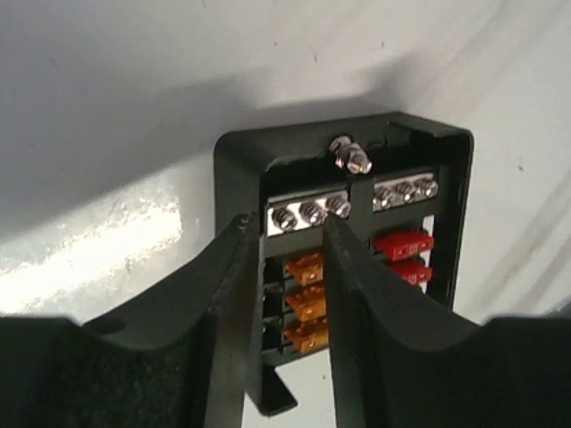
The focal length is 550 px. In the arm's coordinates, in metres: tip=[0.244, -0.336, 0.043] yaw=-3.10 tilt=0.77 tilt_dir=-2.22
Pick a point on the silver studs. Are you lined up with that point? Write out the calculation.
Silver studs: at (309, 216)
Where the gripper would land if it went straight down: (266, 207)
Offset right in the image ≈ 0.014 m
Offset up in the image ≈ -0.006 m
Image right, in the arm's axes = (cos(yaw), sin(yaw)) = (cos(-3.10), sin(-3.10)) = (-0.999, -0.042)
Image up, in the arm's axes = (-sin(yaw), cos(yaw)) = (0.042, -0.999)
Move = offset right × image right + offset up × image up = 0.014 × (-0.999, -0.042) + (-0.006) × (0.042, -0.999) = (-0.014, 0.005) m
Goal = tip + move = (0.244, -0.336) + (-0.014, 0.005) = (0.230, -0.331) m
Distance to move = √((-0.014)² + 0.005²) = 0.015 m
Lined up (within 0.02 m)? 0.015 < 0.02, so yes
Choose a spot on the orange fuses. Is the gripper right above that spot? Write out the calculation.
Orange fuses: at (306, 298)
Where the gripper would land if it went straight down: (266, 207)
Offset right in the image ≈ 0.013 m
Offset up in the image ≈ -0.033 m
Image right, in the arm's axes = (cos(yaw), sin(yaw)) = (cos(-3.10), sin(-3.10)) = (-0.999, -0.042)
Image up, in the arm's axes = (-sin(yaw), cos(yaw)) = (0.042, -0.999)
Move = offset right × image right + offset up × image up = 0.013 × (-0.999, -0.042) + (-0.033) × (0.042, -0.999) = (-0.014, 0.032) m
Goal = tip + move = (0.244, -0.336) + (-0.014, 0.032) = (0.230, -0.304) m
Distance to move = √((-0.014)² + 0.032²) = 0.035 m
Lined up (within 0.02 m)? 0.035 ≥ 0.02, so no
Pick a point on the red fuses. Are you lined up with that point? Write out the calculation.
Red fuses: at (403, 251)
Where the gripper would land if it went straight down: (266, 207)
Offset right in the image ≈ 0.051 m
Offset up in the image ≈ -0.027 m
Image right, in the arm's axes = (cos(yaw), sin(yaw)) = (cos(-3.10), sin(-3.10)) = (-0.999, -0.042)
Image up, in the arm's axes = (-sin(yaw), cos(yaw)) = (0.042, -0.999)
Move = offset right × image right + offset up × image up = 0.051 × (-0.999, -0.042) + (-0.027) × (0.042, -0.999) = (-0.052, 0.025) m
Goal = tip + move = (0.244, -0.336) + (-0.052, 0.025) = (0.192, -0.311) m
Distance to move = √((-0.052)² + 0.025²) = 0.058 m
Lined up (within 0.02 m)? 0.058 ≥ 0.02, so no
